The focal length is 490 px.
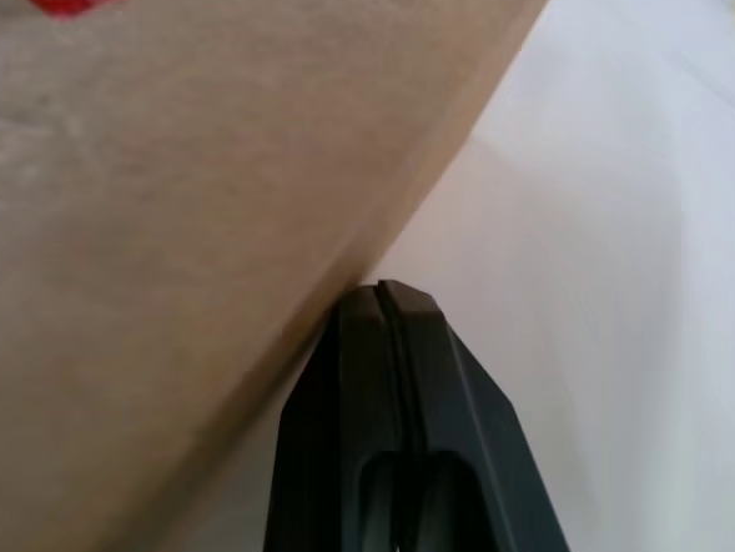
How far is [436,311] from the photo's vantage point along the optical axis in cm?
7.5

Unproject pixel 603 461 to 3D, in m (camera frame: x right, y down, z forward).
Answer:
(0.057, 0.045, 0.120)

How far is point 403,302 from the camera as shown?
0.076m

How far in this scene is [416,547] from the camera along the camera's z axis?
65 mm

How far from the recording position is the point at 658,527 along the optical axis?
11.4cm

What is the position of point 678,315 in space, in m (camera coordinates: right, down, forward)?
(0.097, 0.012, 0.155)

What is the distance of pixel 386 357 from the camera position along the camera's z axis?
0.068m

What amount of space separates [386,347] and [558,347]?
8.3 cm

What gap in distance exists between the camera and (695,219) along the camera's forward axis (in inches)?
7.21

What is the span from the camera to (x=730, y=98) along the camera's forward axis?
0.794ft

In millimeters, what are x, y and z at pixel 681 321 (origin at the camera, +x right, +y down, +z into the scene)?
(97, 14, 154)

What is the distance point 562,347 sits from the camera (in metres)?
0.136

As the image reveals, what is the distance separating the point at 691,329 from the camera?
0.503 ft
